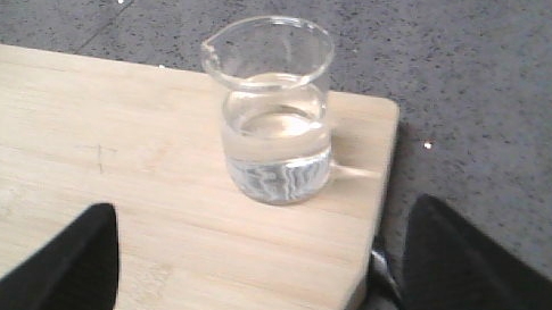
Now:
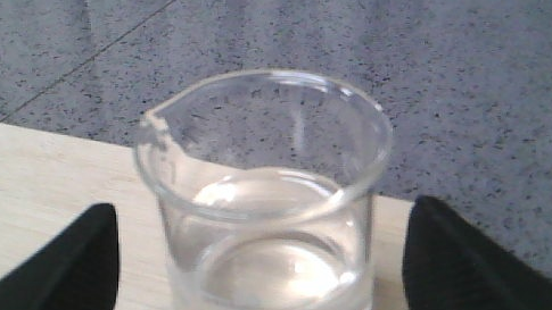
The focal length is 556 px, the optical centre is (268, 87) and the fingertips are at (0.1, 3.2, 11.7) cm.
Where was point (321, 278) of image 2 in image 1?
[301, 127]
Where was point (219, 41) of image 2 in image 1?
out of view
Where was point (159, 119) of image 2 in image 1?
[210, 46]
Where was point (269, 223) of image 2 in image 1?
[274, 93]
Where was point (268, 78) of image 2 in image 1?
[268, 21]
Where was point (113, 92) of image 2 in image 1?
[150, 31]
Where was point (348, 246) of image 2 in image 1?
[315, 112]
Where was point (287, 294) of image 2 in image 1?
[284, 135]
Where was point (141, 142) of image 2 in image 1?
[203, 59]
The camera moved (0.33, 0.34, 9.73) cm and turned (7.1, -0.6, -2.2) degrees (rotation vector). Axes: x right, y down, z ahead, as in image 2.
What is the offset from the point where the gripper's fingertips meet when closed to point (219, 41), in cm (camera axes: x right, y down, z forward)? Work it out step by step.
Match in image 1: out of view, so can't triangulate
Depth by eye ~ 33.3 cm
Right of the camera = (x - centre x) * depth / focal length = (219 - 268) * 33.3 / 556 = -2.9 cm
Down from the camera = (y - centre y) * depth / focal length = (41 - 87) * 33.3 / 556 = -2.8 cm
From the fingertips = (right, down, depth) - fingertips = (-2.9, -2.8, 33.3) - (0.1, 3.2, 11.7) = (-3.0, -6.0, 21.6) cm
Between the fingers? no
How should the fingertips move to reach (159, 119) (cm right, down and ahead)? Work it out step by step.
Match in image 1: (210, 46)
Lens distortion: small
With the camera's turn undone = (210, 46) rotated by (-7.1, 0.6, 2.2) degrees = (216, 113)
Shift in x = 216 - 159 = 57 px
Pixels from centre = 216 - 268 = -52 px
Depth = (focal length * move right - pixels from centre * move ahead) / shift = (556 * 0.33 - (-52) * 9.73) / 57 = (183.48 - (-505.96)) / 57 = 689.44 / 57 = 12.1 cm
Right of the camera = (x - centre x) * depth / focal length = (159 - 268) * 12.1 / 556 = -2.4 cm
Down from the camera = (y - centre y) * depth / focal length = (119 - 87) * 12.1 / 556 = 0.7 cm
From the fingertips = (right, down, depth) - fingertips = (-2.4, 0.7, 12.1) - (0.1, 3.2, 11.7) = (-2.5, -2.5, 0.4) cm
Between the fingers? no
